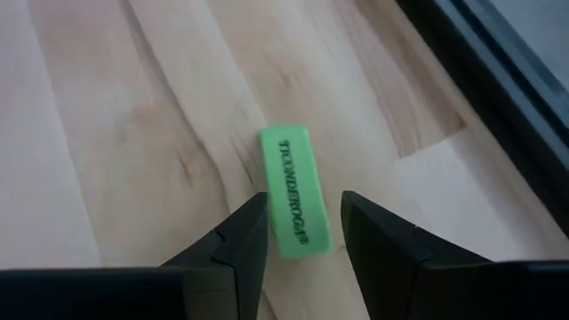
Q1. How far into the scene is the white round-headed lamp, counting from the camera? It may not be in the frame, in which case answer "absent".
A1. absent

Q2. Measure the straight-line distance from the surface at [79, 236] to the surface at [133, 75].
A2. Around 78mm

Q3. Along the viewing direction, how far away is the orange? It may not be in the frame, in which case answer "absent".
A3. absent

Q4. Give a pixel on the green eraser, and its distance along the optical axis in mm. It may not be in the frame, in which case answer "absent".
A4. [295, 204], 116mm

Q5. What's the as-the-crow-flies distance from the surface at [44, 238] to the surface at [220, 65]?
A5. Around 108mm

